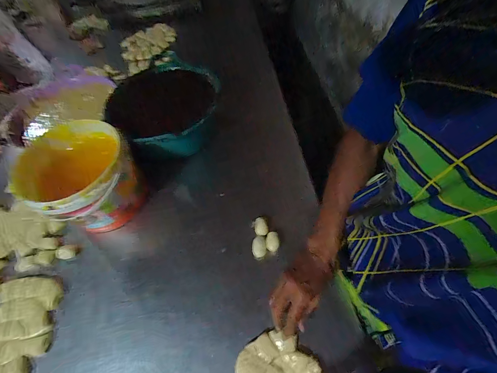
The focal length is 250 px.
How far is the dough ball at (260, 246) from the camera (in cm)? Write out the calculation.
Opposite edges: (257, 235), (260, 258)
True span ≈ 5.0 cm
Span in the image = √((260 - 257)² + (258 - 235)²) = 23 px
Depth = focal length · true span / span in the image = 250 · 5.0 / 23 = 54.3 cm
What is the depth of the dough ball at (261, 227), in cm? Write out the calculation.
Opposite edges: (261, 216), (261, 236)
True span ≈ 4.4 cm
Span in the image = 236 - 216 = 20 px
Depth = focal length · true span / span in the image = 250 · 4.4 / 20 = 55.0 cm
